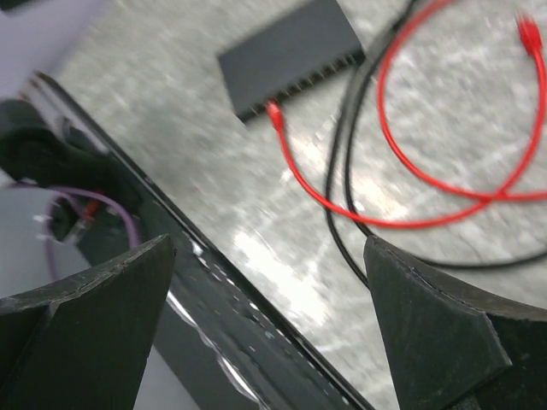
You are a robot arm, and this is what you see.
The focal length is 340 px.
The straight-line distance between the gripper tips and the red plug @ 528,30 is 0.337 meters.
